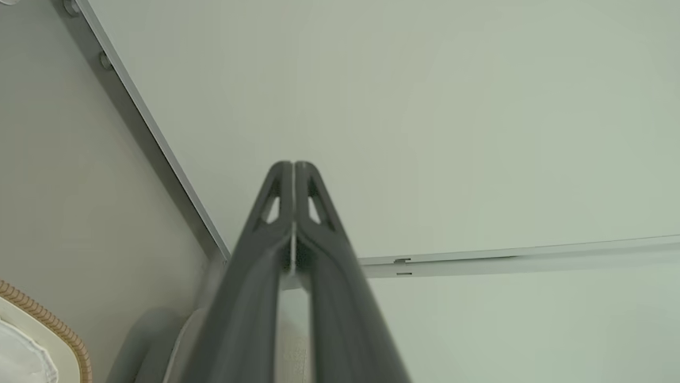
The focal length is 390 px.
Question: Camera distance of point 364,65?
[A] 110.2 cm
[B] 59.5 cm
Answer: [B]

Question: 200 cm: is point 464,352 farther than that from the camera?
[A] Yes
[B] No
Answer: [B]

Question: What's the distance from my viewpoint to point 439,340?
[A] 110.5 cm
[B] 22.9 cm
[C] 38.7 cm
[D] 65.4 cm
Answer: [A]

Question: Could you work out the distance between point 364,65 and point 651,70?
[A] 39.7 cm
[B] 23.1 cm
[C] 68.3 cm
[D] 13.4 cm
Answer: [A]

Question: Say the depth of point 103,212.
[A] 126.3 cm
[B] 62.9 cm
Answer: [B]

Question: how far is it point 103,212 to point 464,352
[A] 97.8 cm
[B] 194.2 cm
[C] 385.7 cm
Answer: [A]

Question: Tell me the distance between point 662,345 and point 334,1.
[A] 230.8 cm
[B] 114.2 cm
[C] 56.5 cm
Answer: [B]

